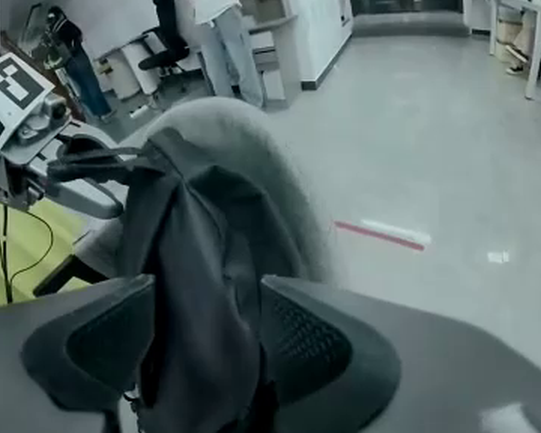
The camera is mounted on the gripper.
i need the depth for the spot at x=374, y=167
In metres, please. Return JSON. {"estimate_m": 1.258}
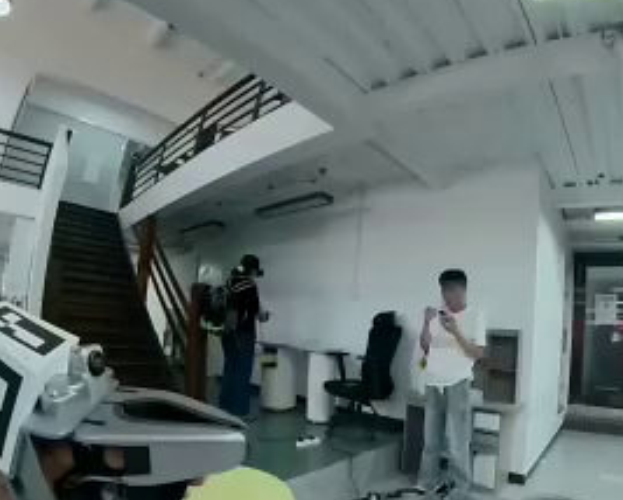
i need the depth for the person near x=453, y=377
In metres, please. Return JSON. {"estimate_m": 2.112}
